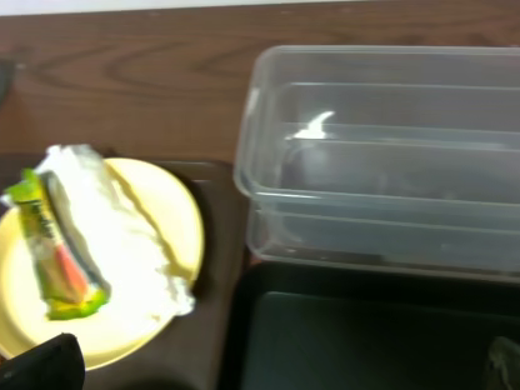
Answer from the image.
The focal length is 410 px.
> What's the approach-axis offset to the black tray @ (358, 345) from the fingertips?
163 mm in the pointing direction.
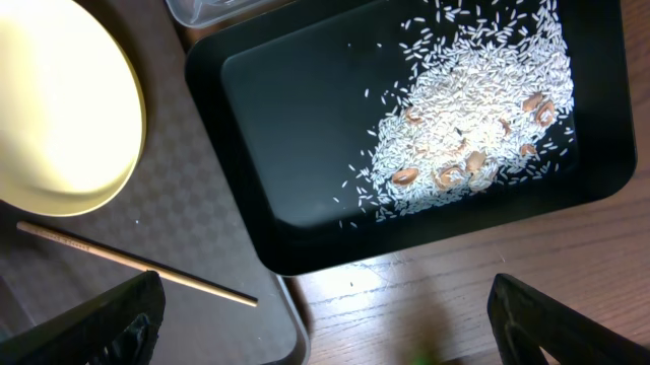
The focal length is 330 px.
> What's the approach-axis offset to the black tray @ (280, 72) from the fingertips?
197 mm in the pointing direction.
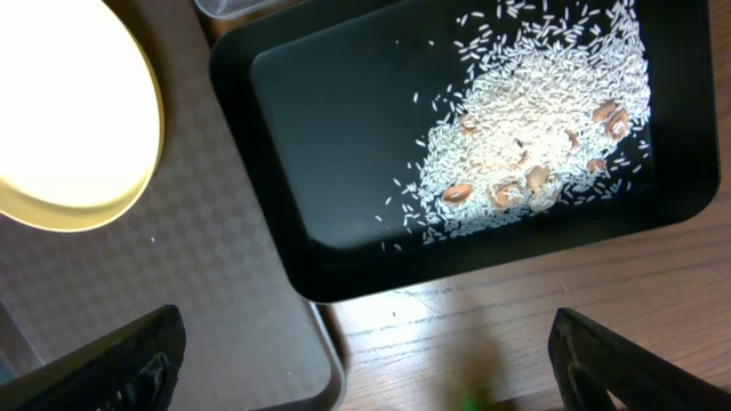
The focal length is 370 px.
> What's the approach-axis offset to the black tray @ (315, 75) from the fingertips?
196 mm in the pointing direction.
